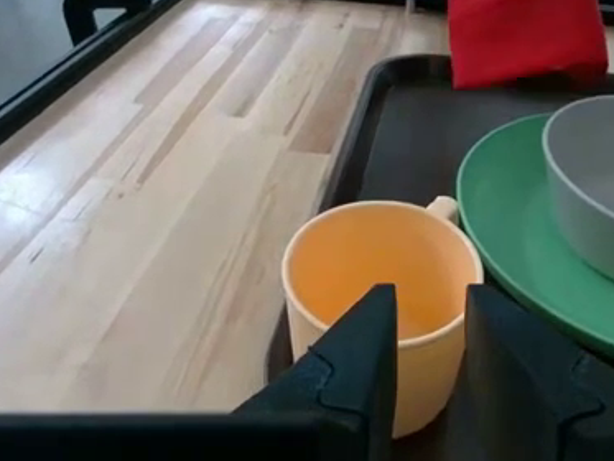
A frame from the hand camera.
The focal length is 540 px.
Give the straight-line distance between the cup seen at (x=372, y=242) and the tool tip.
16.0 cm

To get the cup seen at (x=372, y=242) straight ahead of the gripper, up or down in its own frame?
down

